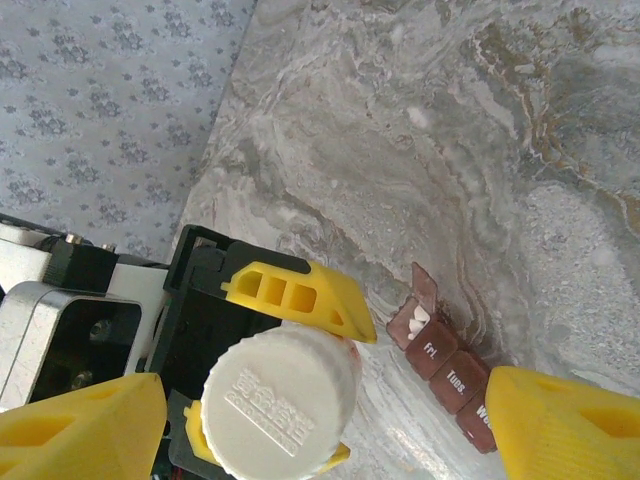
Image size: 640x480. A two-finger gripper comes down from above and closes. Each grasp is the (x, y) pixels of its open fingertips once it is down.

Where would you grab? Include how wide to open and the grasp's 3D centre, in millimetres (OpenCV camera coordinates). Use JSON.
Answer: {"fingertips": [[427, 392], [483, 337]], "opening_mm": 63, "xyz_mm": [99, 94, 290]}

